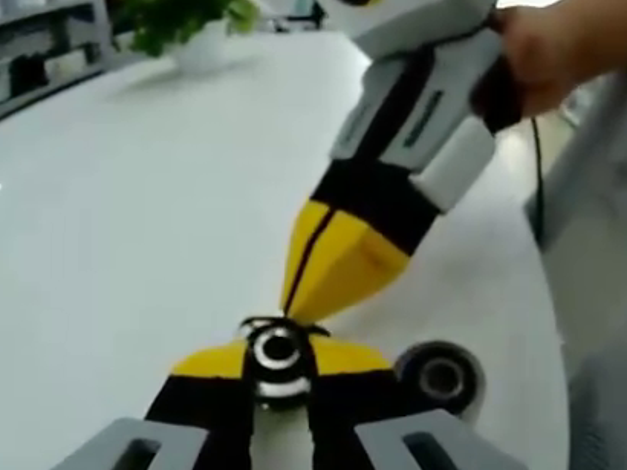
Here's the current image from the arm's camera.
Question: How far are the spot at pixel (274, 192) and the small metal wheel at (279, 363) from each other?
Answer: ~0.162 metres.

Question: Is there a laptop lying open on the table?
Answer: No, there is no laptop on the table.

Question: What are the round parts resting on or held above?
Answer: A smooth white tabletop

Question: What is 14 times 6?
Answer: 84

Question: Camera-wise, the spot at pixel (162, 310) or the small metal wheel at (279, 363), which is closer?
Answer: The small metal wheel at (279, 363).

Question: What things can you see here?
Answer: Two grippers, round ring-shaped parts, a potted plant, a hand

